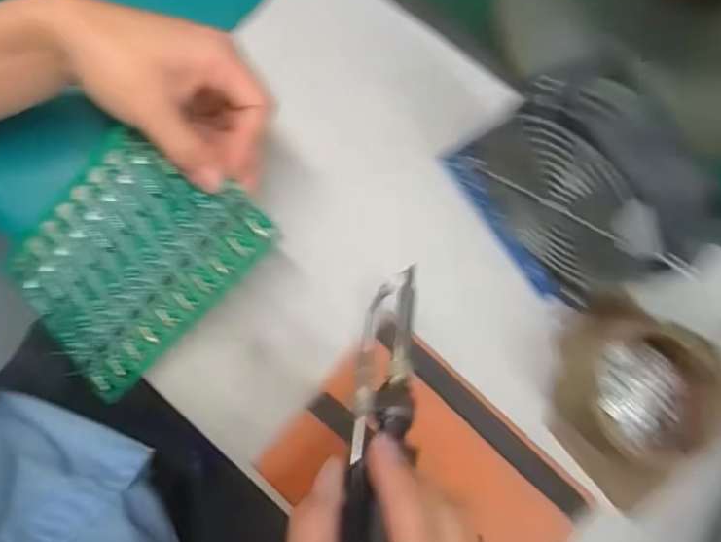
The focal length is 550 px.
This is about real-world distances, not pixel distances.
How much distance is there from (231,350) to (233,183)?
0.379ft

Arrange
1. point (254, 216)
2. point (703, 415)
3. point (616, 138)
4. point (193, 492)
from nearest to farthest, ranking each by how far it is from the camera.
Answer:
point (616, 138), point (254, 216), point (703, 415), point (193, 492)

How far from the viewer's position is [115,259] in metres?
0.331

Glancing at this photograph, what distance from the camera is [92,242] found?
331 mm

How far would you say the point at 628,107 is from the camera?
0.284 meters

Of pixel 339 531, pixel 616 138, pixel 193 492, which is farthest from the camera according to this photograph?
pixel 193 492

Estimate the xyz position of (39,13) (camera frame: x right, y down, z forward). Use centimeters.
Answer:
(-17.6, -14.1, 27.3)

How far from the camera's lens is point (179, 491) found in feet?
1.698

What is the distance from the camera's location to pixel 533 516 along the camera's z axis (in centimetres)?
36.3

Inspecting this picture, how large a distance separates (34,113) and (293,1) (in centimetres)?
20.8

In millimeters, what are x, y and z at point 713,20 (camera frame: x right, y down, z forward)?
(226, -163, 372)

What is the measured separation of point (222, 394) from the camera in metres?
0.352

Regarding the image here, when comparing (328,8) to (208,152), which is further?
(328,8)

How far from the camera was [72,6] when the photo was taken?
0.895ft

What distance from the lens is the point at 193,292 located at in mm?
325

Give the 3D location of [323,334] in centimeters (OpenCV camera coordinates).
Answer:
(-2.6, 4.2, 36.7)

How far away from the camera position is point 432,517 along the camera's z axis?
240 mm

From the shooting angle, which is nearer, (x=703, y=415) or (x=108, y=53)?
(x=108, y=53)

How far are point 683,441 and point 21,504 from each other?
0.405m

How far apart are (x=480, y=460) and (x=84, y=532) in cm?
25.9

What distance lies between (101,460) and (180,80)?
29.2 cm

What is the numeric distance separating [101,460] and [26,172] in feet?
0.726

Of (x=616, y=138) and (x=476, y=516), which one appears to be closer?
(x=616, y=138)
